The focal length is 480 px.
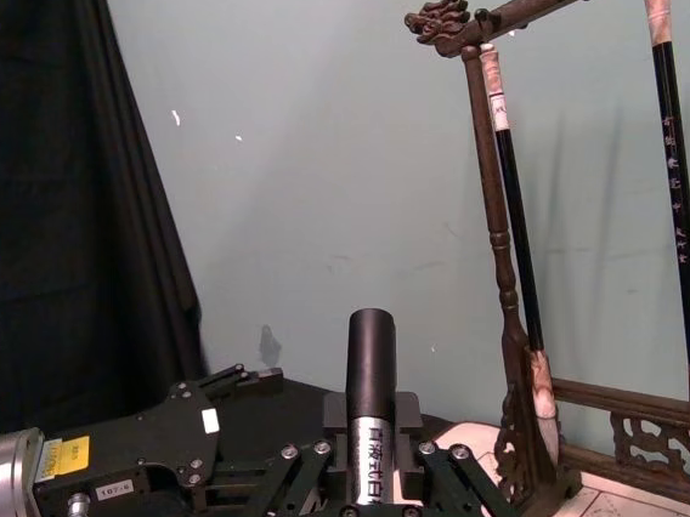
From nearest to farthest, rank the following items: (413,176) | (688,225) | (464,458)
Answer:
(464,458) → (688,225) → (413,176)

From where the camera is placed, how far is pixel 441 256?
1.549ft

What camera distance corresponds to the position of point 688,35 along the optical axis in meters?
0.296

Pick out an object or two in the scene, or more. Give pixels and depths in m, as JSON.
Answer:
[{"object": "marker", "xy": [372, 367], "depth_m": 0.167}]

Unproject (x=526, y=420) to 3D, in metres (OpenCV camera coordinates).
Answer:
(0.118, 0.106, 0.310)

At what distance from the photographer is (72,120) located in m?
0.811

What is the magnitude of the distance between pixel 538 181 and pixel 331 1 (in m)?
0.299

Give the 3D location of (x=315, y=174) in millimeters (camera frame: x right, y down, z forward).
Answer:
(-36, -103, 583)

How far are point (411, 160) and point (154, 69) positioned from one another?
1.962 feet

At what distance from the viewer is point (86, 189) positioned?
818 mm

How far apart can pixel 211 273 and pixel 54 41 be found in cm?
47.2

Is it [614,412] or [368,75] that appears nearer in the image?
[614,412]

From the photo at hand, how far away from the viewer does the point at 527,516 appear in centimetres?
31.3

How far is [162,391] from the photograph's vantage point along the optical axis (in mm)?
837

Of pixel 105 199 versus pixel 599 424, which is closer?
pixel 599 424

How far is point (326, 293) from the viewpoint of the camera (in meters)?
0.617

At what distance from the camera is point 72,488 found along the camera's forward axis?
0.806 ft

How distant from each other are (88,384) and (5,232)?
0.272 m
